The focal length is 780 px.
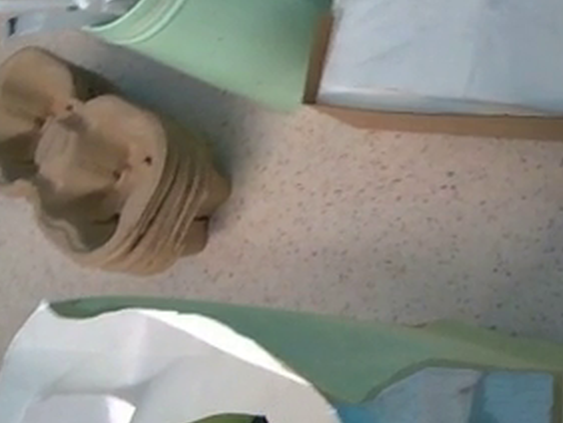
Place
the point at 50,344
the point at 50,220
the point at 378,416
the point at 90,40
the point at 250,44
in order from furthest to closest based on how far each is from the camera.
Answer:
the point at 90,40, the point at 50,220, the point at 250,44, the point at 50,344, the point at 378,416

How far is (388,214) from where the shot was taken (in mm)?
489

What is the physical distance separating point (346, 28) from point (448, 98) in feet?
0.318

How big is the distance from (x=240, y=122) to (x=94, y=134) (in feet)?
0.334

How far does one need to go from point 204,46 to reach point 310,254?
15.0 centimetres

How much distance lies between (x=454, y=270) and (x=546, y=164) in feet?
0.268

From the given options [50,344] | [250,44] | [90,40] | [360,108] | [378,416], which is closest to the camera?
[378,416]

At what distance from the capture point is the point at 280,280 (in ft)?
1.760

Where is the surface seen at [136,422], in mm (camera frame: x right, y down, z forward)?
(-49, 73, 290)

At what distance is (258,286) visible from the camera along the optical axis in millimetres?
549

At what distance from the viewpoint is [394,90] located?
44.1 centimetres

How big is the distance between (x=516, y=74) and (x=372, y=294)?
6.60 inches

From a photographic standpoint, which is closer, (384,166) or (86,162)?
(384,166)

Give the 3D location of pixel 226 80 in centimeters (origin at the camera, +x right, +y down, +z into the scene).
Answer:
(-3.5, -8.5, 51.6)

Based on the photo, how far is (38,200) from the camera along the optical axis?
56.8cm

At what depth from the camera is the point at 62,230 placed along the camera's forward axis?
1.785 ft

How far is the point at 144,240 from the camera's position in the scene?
1.702ft

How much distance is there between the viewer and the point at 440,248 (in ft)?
1.508

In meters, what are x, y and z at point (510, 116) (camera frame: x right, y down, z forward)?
(0.117, -0.049, 0.389)

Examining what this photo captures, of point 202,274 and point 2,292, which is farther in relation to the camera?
point 2,292

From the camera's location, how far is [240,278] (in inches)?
22.12

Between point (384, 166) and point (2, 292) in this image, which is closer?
point (384, 166)

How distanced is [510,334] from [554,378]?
172 millimetres
